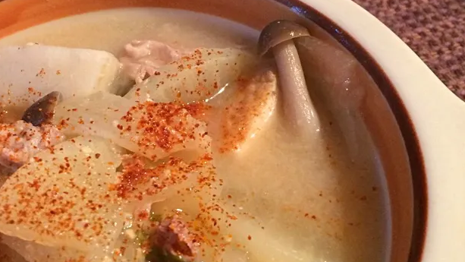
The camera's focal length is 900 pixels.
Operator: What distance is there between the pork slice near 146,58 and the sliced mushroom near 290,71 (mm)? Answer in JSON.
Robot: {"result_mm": 47}
